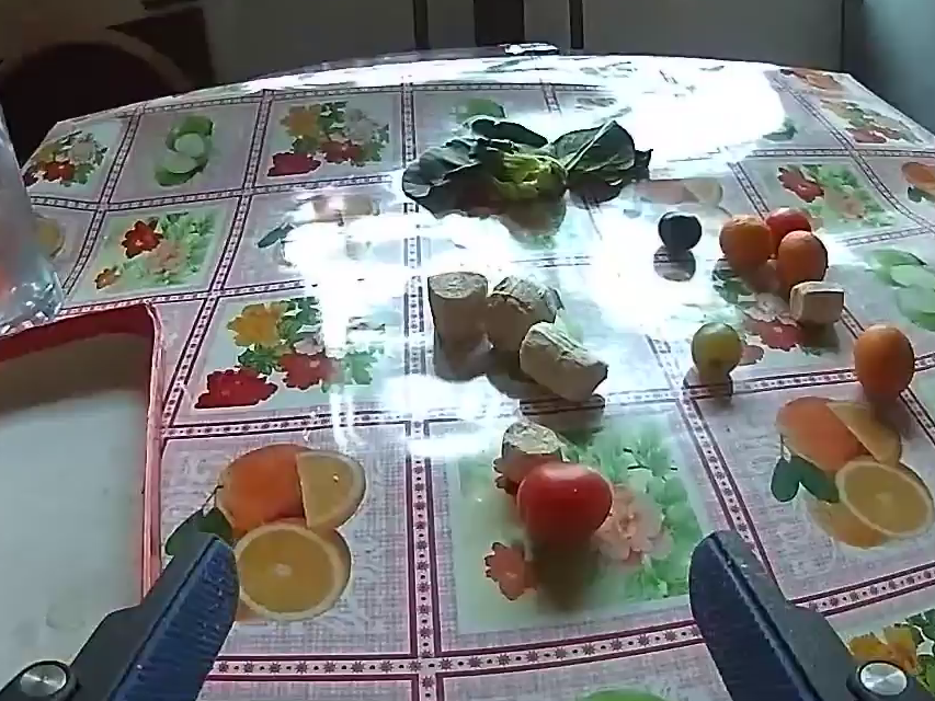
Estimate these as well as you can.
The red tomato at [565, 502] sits 9 in from the camera.
